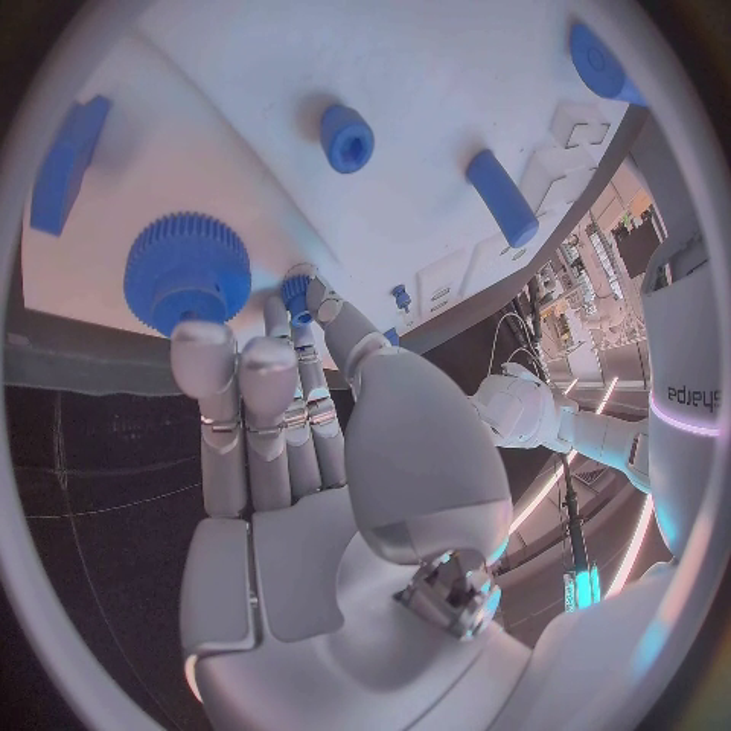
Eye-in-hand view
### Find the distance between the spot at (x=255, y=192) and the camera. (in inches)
2.5 inches

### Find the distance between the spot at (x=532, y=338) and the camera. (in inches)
24.0 inches

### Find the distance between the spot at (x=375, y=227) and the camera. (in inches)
4.0 inches

